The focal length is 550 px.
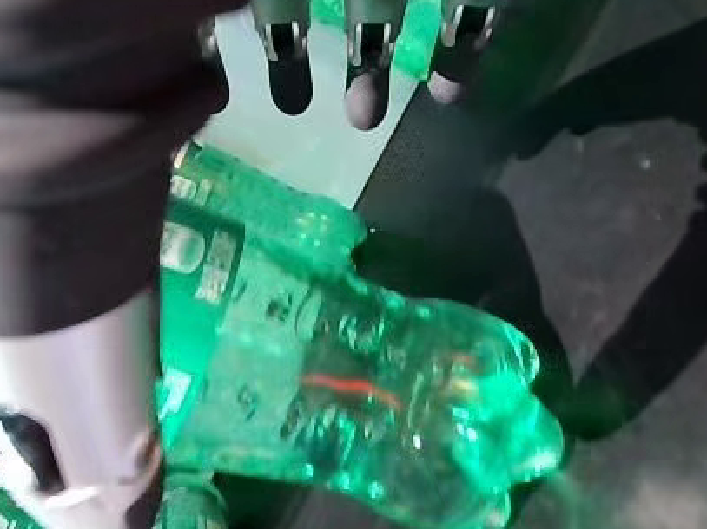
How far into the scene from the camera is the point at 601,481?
0.474 ft

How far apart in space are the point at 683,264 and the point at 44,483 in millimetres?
143

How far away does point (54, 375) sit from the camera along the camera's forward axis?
0.062 m

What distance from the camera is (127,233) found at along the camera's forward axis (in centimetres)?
5.8

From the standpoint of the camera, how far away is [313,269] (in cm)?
12.7

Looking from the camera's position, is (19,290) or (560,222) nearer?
(19,290)

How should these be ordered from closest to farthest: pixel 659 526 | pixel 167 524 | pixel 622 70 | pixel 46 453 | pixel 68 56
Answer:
pixel 68 56
pixel 46 453
pixel 659 526
pixel 622 70
pixel 167 524

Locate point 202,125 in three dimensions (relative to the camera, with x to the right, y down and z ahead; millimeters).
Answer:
(-17, -15, 58)

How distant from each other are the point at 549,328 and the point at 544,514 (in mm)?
50

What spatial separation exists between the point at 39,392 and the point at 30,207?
0.087ft

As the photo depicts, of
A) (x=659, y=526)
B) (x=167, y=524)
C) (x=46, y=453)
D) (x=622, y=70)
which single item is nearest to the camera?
(x=46, y=453)

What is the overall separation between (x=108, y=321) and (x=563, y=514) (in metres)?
0.132

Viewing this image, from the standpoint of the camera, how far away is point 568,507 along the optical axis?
0.150m

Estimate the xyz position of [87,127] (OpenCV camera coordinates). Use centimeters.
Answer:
(-2.4, -1.3, 4.7)

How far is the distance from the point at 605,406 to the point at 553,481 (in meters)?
0.024

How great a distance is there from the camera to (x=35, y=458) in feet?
0.224

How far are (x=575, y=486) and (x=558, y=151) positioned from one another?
0.102m

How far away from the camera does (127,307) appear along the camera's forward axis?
2.50 inches

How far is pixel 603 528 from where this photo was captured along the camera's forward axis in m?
0.141

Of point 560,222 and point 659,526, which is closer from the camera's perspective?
point 659,526

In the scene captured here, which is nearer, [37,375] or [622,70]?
[37,375]

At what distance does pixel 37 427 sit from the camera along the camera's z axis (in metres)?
0.066

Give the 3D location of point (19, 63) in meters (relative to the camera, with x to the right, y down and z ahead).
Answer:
(-0.027, -0.016, 0.041)
